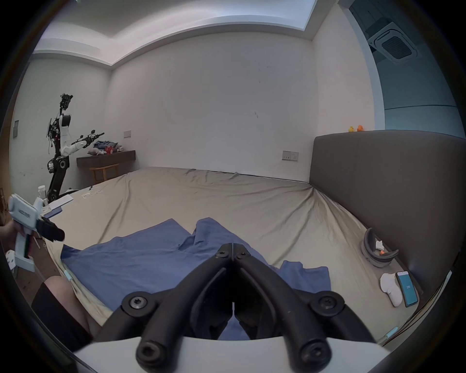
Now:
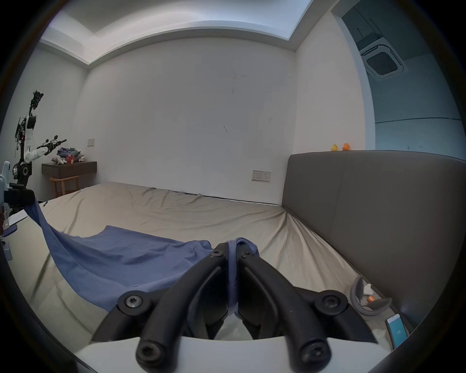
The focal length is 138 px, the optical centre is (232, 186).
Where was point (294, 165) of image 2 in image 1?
[319, 146]
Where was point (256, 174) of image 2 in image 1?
[285, 154]
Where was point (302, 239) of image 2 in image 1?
[326, 206]
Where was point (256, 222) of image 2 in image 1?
[287, 193]
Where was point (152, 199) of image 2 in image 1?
[195, 177]
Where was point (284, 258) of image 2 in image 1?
[311, 217]
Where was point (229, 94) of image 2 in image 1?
[257, 84]
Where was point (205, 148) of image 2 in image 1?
[239, 132]
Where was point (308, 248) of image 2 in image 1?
[331, 212]
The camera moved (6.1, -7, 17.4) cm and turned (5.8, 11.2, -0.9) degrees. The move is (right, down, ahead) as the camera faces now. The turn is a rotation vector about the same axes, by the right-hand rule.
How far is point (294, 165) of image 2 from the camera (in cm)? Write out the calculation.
Same point in image 1: (319, 146)
Lens distortion: too large to triangulate
Depth by eye ≈ 109.1 cm
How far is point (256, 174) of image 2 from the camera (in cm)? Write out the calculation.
Same point in image 1: (285, 154)
Lens distortion: small
With the camera's turn undone = (285, 154) rotated by (-5.8, -11.2, 0.9) degrees = (256, 170)
Parallax in y = 170 - 174 = -4 px, too small to triangulate
Depth by eye ≈ 126.6 cm
